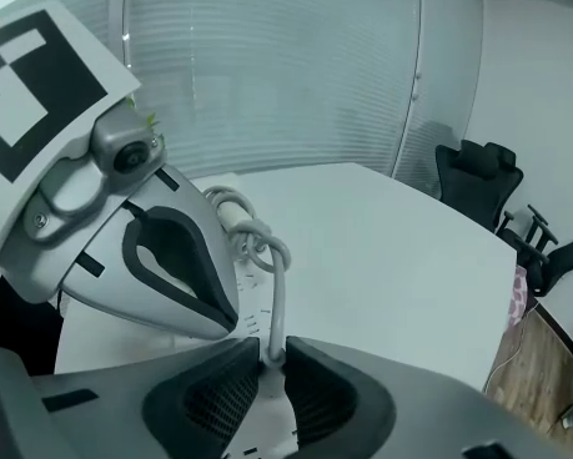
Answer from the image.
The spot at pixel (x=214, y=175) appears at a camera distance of 52cm.
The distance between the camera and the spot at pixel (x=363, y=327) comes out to 17cm.
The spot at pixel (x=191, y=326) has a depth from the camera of 9cm.
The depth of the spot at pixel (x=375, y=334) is 16cm.
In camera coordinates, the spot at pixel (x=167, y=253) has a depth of 12cm.
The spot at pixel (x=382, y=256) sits 26cm from the camera.
